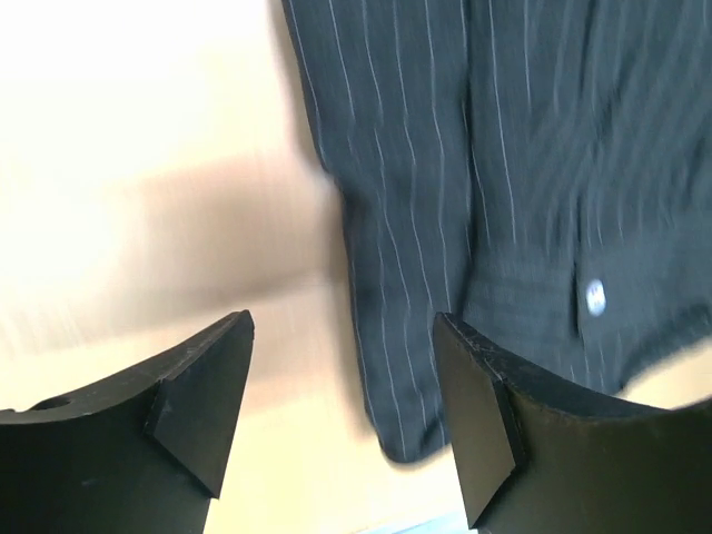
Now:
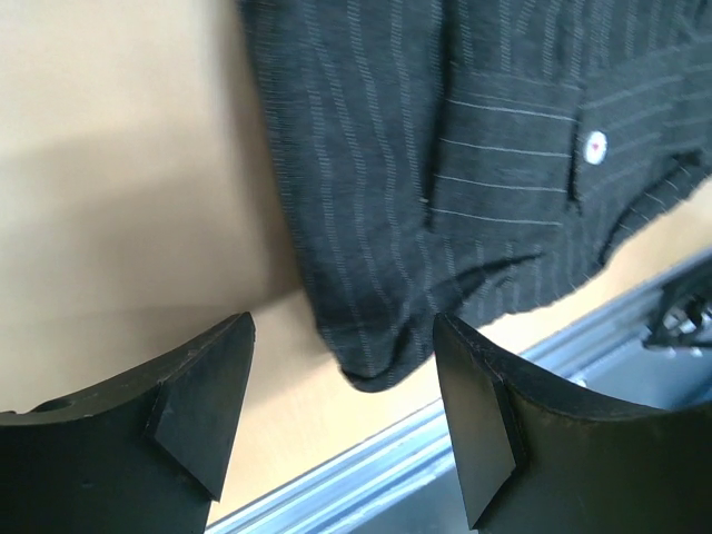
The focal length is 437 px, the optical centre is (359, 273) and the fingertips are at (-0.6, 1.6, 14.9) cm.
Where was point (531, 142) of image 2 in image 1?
[534, 296]
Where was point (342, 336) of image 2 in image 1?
[382, 418]
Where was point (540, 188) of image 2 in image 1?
[542, 330]
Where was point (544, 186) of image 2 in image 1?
[546, 329]
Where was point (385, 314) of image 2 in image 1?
[418, 402]
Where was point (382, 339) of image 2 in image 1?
[414, 422]
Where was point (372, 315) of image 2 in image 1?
[407, 401]
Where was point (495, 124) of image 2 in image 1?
[506, 284]
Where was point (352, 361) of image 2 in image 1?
[389, 439]
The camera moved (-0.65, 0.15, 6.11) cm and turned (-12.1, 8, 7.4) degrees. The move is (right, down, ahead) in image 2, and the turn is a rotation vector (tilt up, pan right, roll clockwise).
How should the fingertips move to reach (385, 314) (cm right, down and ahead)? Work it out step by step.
Match in image 1: (418, 402)
Lens distortion: small
Corrected for the turn = (418, 402) rotated by (12.1, -8, -7.4) degrees = (365, 301)
Shift in x = 365 − 385 = -20 px
Pixels from centre = 365 − 359 = 6 px
Depth = (focal length × move right − pixels from centre × move ahead) / shift = (437 × (-0.65) − 6 × 6.11) / (-20) = (-284.05 − 36.66) / (-20) = -320.71 / (-20) = 16.0 cm
Right of the camera = (x − centre x) × depth / focal length = (385 − 359) × 16.0 / 437 = 1.0 cm
Down from the camera = (y − centre y) × depth / focal length = (314 − 273) × 16.0 / 437 = 1.5 cm
Offset = (right, down, depth) − fingertips = (1.0, 1.5, 16.0) − (-0.6, 1.6, 14.9) = (1.6, -0.1, 1.1) cm
Between the fingers? maybe
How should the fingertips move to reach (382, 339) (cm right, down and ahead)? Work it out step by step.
Match in image 1: (414, 422)
Lens distortion: small
Corrected for the turn = (414, 422) rotated by (12.1, -8, -7.4) degrees = (363, 320)
Shift in x = 363 − 382 = -19 px
Pixels from centre = 363 − 359 = 4 px
Depth = (focal length × move right − pixels from centre × move ahead) / shift = (437 × (-0.65) − 4 × 6.11) / (-19) = (-284.05 − 24.44) / (-19) = -308.49 / (-19) = 16.2 cm
Right of the camera = (x − centre x) × depth / focal length = (382 − 359) × 16.2 / 437 = 0.9 cm
Down from the camera = (y − centre y) × depth / focal length = (339 − 273) × 16.2 / 437 = 2.4 cm
Offset = (right, down, depth) − fingertips = (0.9, 2.4, 16.2) − (-0.6, 1.6, 14.9) = (1.5, 0.8, 1.3) cm
Between the fingers? maybe
